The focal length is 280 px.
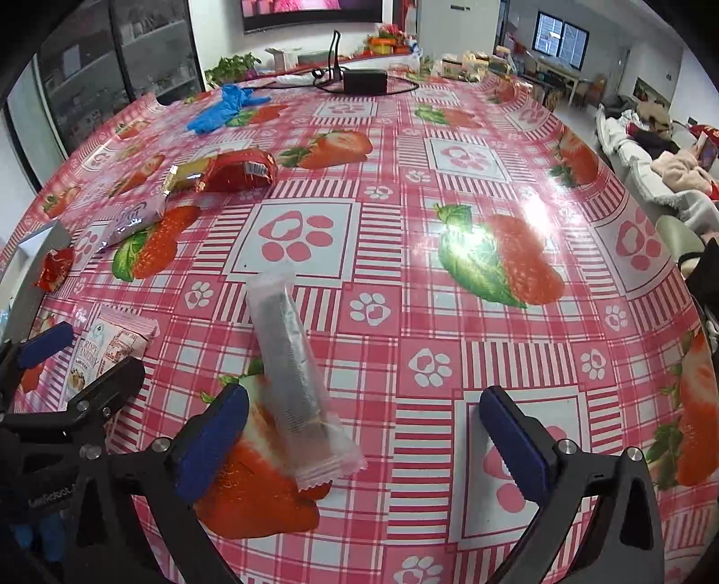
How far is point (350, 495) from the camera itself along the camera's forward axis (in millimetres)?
90

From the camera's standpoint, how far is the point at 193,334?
12.5 centimetres

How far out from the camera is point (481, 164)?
0.688ft

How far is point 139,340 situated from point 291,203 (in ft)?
0.427

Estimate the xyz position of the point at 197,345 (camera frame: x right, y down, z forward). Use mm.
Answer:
(-84, 20, 122)

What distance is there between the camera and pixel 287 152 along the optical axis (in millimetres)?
218

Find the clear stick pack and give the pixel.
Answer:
(295,382)

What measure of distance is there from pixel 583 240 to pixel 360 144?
0.205m

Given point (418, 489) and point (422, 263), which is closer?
point (418, 489)

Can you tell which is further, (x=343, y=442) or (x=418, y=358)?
(x=418, y=358)

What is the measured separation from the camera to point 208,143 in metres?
0.250

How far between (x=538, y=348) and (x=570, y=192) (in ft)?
0.545

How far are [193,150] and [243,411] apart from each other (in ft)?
1.014

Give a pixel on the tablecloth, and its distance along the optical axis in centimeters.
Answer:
(450,315), 13.1 centimeters

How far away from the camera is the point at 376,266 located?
14.7 centimetres

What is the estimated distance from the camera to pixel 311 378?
103mm

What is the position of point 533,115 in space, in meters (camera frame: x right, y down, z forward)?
(0.219, -0.245, 0.242)

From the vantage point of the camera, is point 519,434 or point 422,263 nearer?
point 519,434

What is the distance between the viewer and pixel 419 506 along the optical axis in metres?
0.087
